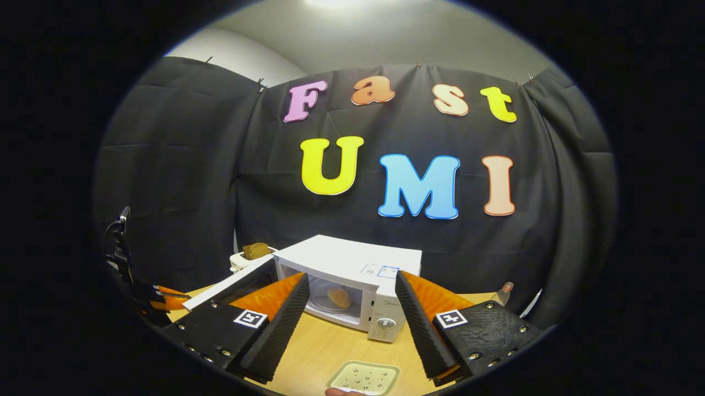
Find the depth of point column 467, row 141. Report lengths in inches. Estimated at 22.9 in.
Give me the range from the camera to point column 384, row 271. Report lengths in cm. 38.7 cm from the camera.
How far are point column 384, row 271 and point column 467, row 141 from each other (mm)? Approximately 654 mm.
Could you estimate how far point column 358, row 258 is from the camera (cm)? Roughly 46.0 cm.
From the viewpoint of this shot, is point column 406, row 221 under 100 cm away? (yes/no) yes
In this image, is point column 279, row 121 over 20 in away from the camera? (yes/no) yes
